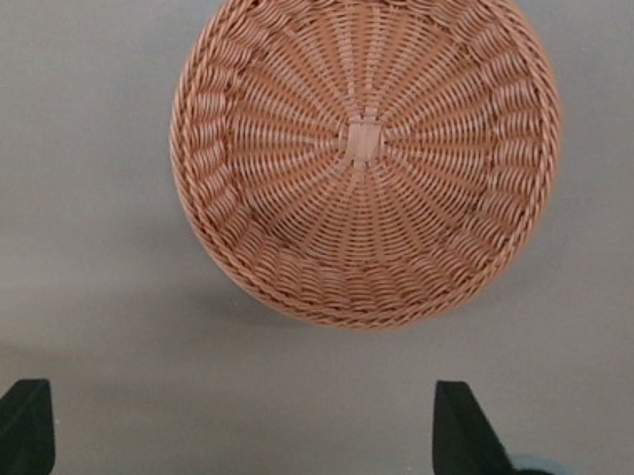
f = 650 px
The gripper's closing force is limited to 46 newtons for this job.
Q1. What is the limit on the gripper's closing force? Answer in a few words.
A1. 46 newtons

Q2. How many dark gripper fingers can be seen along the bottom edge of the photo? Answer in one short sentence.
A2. There are two dark gripper fingers.

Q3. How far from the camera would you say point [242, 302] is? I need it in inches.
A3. 22.5 in

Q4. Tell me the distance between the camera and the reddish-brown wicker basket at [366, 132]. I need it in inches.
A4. 20.6 in

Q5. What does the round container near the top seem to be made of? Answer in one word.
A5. Wicker

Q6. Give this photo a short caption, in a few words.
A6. Empty woven basket on grey surface

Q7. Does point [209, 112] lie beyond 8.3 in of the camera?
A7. Yes

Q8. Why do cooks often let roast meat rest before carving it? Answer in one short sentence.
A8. Resting helps the meat keep more of its juices when it is cut.

